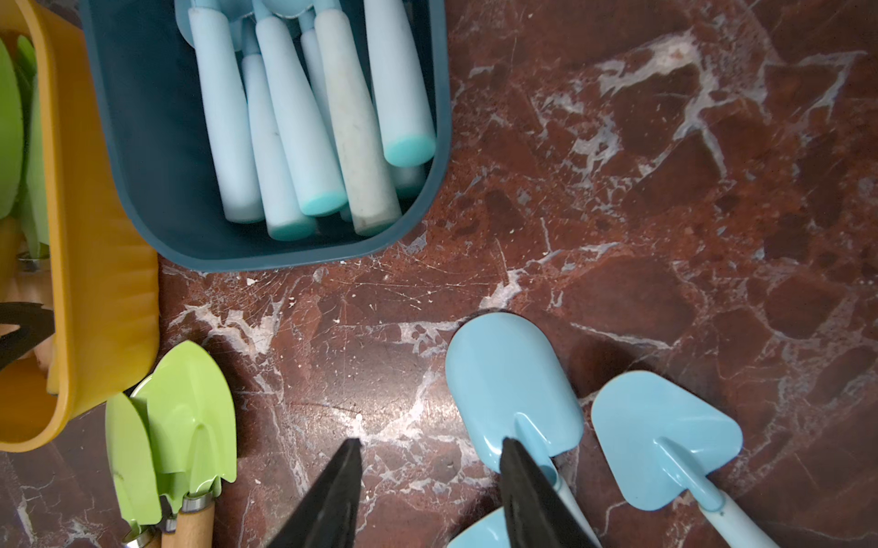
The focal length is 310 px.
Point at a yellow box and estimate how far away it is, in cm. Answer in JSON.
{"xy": [104, 284], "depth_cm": 19.0}
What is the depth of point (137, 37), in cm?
16.3
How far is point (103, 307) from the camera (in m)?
0.191
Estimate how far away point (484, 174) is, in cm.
18.9
